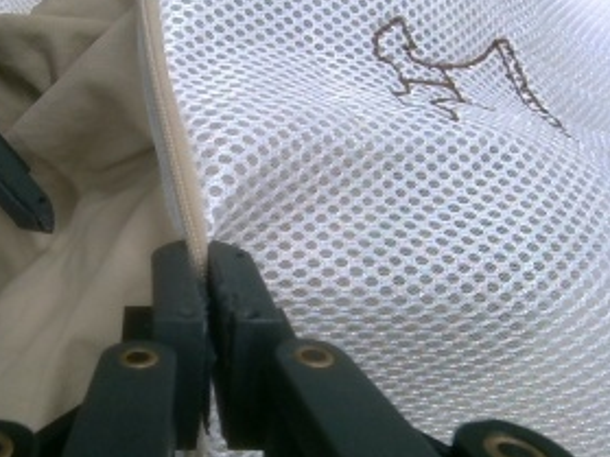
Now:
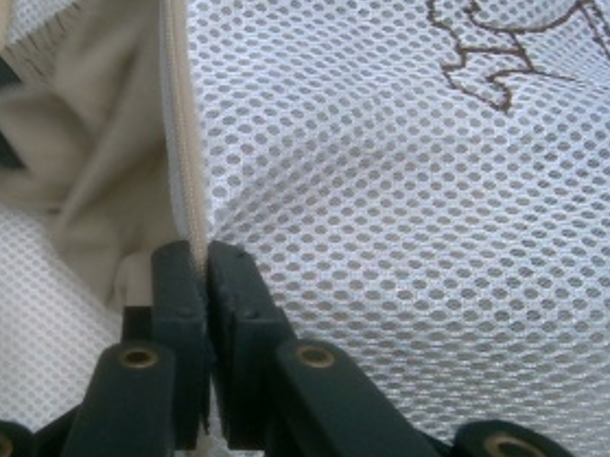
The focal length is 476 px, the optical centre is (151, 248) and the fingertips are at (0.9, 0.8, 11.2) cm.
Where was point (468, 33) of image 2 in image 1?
[408, 68]
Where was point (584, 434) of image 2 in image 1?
[527, 410]
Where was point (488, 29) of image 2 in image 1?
[423, 64]
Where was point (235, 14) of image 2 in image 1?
[207, 43]
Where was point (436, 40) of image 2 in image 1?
[382, 72]
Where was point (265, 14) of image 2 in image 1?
[234, 44]
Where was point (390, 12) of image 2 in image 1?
[341, 46]
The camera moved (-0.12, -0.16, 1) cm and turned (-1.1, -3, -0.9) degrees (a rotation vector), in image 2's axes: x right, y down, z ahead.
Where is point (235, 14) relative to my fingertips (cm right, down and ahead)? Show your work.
Same point in image 1: (207, 43)
Lens distortion: too large to triangulate
Depth ≈ 14.3 cm
Right of the camera = (x - centre x) · depth / focal length = (235 - 151) · 14.3 / 476 = 2.5 cm
Down from the camera = (y - centre y) · depth / focal length = (14 - 248) · 14.3 / 476 = -7.0 cm
From the fingertips = (right, down, depth) - fingertips = (2.5, -7.0, 14.3) - (0.9, 0.8, 11.2) = (1.6, -7.8, 3.1) cm
Would the fingertips close on that exact spot? no
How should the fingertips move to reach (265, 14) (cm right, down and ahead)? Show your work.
Same point in image 1: (234, 44)
Lens distortion: too large to triangulate
Depth ≈ 14.8 cm
Right of the camera = (x - centre x) · depth / focal length = (265 - 151) · 14.8 / 476 = 3.5 cm
Down from the camera = (y - centre y) · depth / focal length = (14 - 248) · 14.8 / 476 = -7.3 cm
From the fingertips = (right, down, depth) - fingertips = (3.5, -7.3, 14.8) - (0.9, 0.8, 11.2) = (2.6, -8.1, 3.6) cm
Would the fingertips close on that exact spot? no
